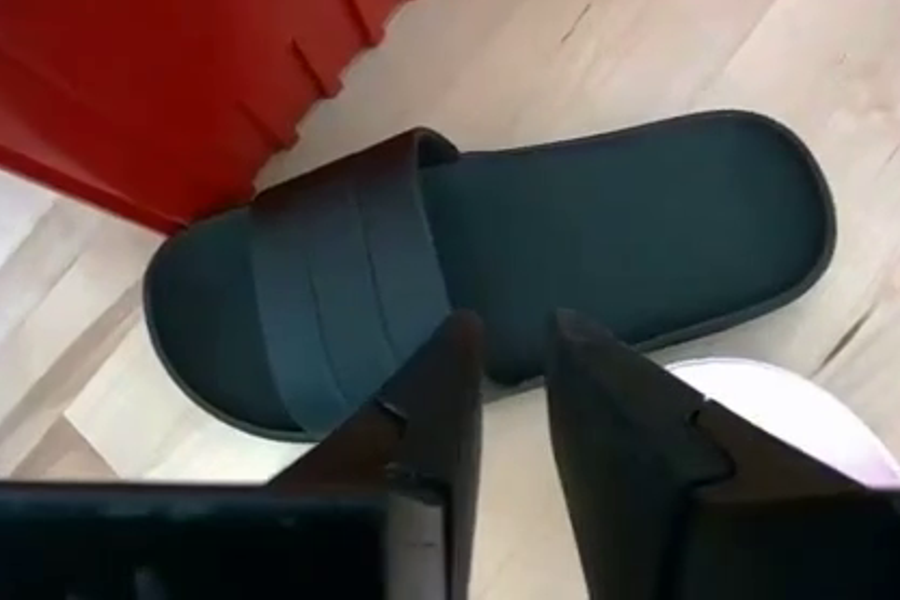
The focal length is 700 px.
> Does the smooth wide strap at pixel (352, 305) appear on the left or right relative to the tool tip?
Left, no doubt.
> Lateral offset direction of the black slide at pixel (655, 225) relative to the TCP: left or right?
Easy: right.
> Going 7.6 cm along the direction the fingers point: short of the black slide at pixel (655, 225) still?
Yes.
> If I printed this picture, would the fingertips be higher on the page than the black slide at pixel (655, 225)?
No.
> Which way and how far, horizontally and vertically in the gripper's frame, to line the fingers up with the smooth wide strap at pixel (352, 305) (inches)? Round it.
Shift 1 in left and 2 in down.
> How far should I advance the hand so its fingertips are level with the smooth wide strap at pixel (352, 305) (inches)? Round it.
Something like 4 in.
